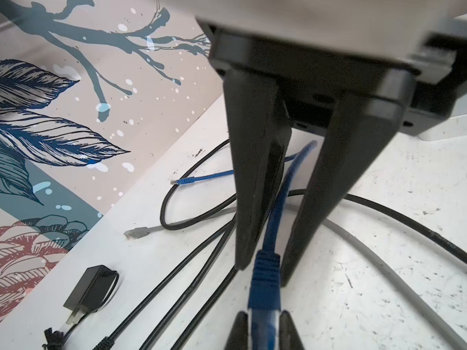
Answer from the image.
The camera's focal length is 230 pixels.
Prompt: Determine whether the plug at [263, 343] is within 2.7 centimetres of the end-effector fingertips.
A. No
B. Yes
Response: B

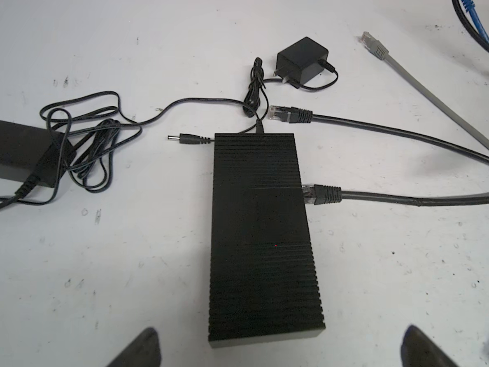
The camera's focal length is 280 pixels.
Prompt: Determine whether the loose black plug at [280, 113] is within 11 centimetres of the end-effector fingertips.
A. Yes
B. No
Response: B

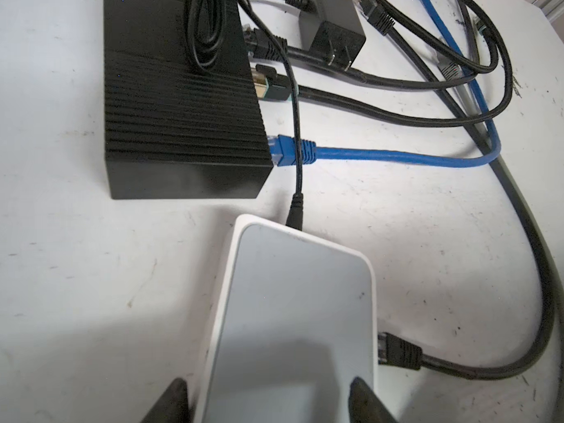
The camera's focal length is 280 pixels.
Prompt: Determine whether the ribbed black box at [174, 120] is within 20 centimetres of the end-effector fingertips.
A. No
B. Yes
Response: B

